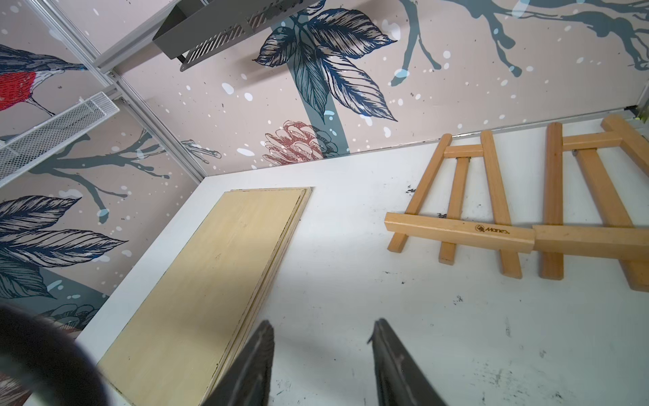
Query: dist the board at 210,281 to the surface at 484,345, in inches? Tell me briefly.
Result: roughly 18.8 inches
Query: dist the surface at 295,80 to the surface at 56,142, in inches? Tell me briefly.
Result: roughly 23.8 inches
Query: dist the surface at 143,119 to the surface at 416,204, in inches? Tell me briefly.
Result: roughly 34.9 inches
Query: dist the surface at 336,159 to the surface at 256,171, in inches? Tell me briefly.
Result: roughly 11.4 inches
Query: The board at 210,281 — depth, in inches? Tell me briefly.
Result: The depth is 18.9 inches.
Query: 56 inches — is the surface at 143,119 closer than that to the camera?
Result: yes
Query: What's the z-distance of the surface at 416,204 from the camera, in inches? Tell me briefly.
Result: 16.2 inches, roughly.
